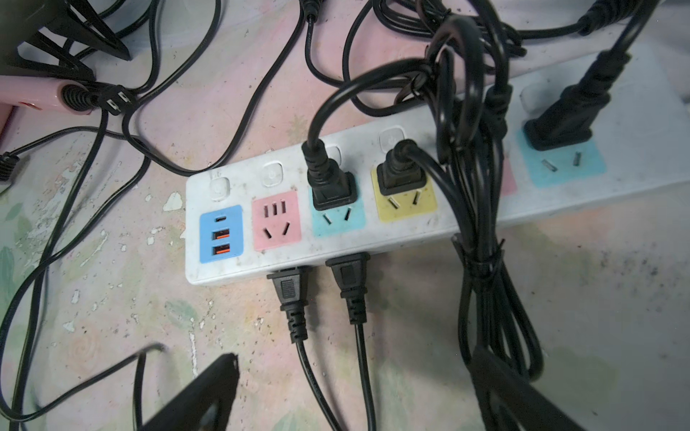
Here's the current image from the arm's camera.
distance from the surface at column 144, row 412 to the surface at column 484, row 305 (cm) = 25.4
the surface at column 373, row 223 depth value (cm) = 14.5
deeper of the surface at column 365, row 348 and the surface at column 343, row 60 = surface at column 343, row 60
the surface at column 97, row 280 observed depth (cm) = 22.5
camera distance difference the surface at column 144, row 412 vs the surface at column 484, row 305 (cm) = 7.4
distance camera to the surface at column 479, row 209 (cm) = 10.0
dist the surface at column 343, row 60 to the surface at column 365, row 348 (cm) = 20.7
